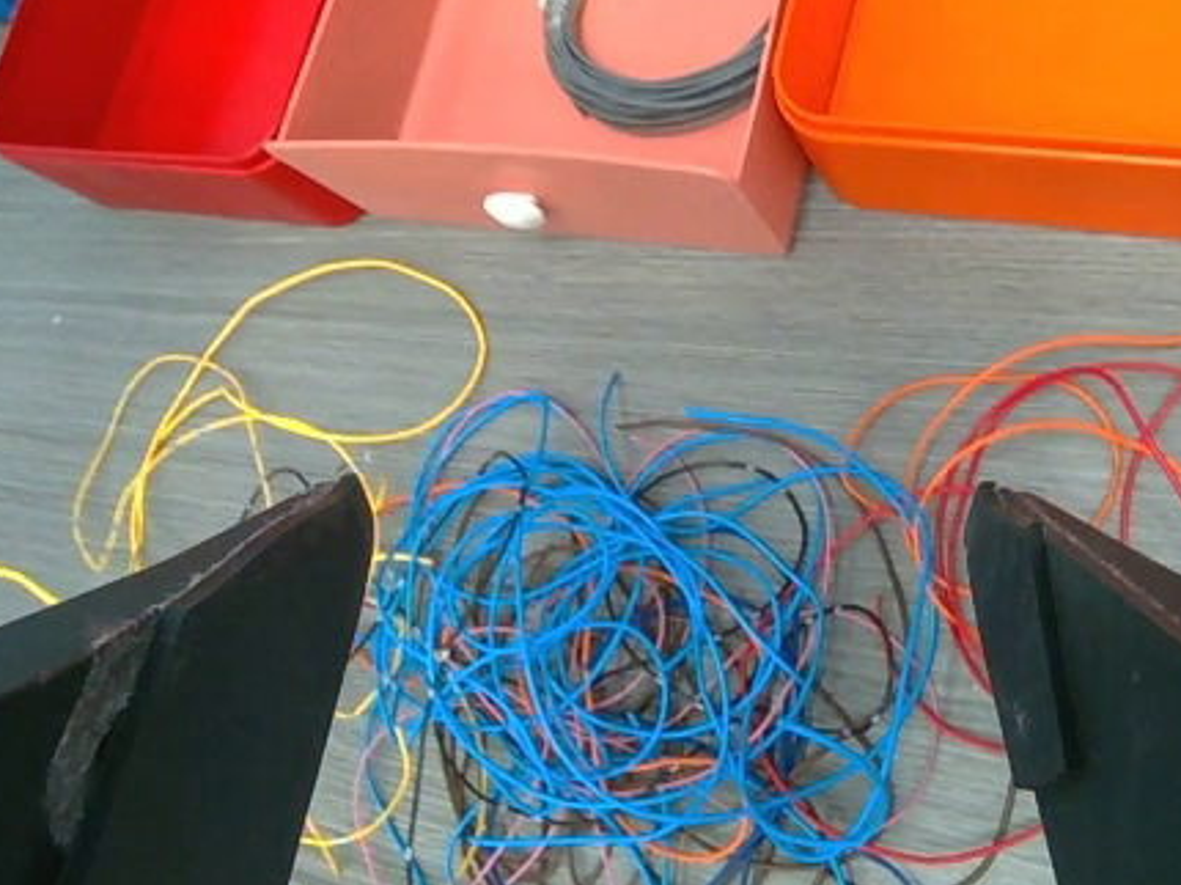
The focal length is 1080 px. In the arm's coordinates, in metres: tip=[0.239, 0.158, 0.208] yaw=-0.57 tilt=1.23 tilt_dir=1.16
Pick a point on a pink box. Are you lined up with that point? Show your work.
Pink box: at (429, 108)
Spot straight below the gripper: (932, 636)
Offset right in the picture ≈ -0.191 m
Offset up in the picture ≈ 0.217 m
Picture right, in the arm's axes = (cos(yaw), sin(yaw)) = (cos(-0.57), sin(-0.57)) = (0.842, -0.540)
Picture up, in the arm's axes = (-sin(yaw), cos(yaw)) = (0.540, 0.842)
Move = offset right × picture right + offset up × picture up = -0.191 × (0.842, -0.540) + 0.217 × (0.540, 0.842) = (-0.044, 0.286) m
New position = tip + move = (0.239, 0.158) + (-0.044, 0.286) = (0.195, 0.444) m
Distance to move = √((-0.044)² + 0.286²) = 0.289 m
Lined up (within 0.02 m)? 0.289 ≥ 0.02, so no
